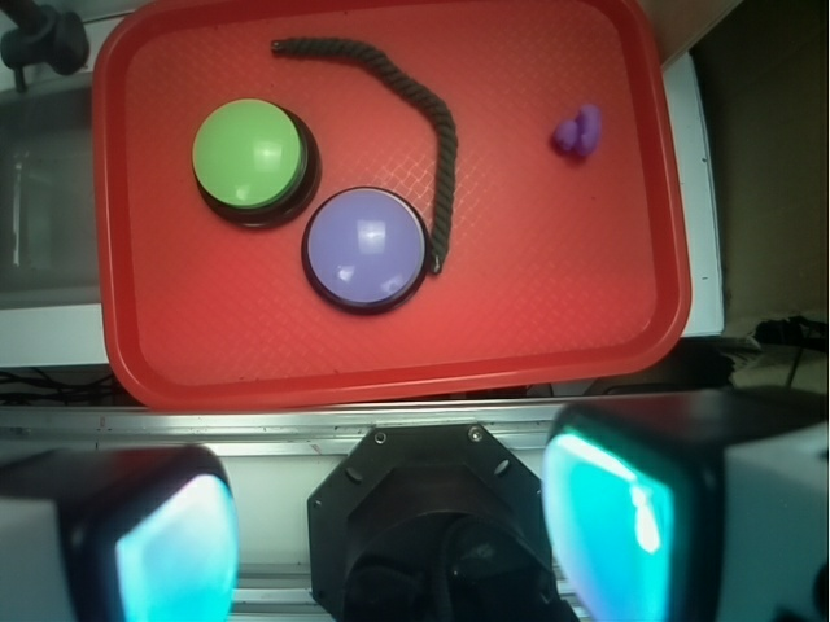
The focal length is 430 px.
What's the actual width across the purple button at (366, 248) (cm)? 8 centimeters
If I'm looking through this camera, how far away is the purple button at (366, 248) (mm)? 272 millimeters
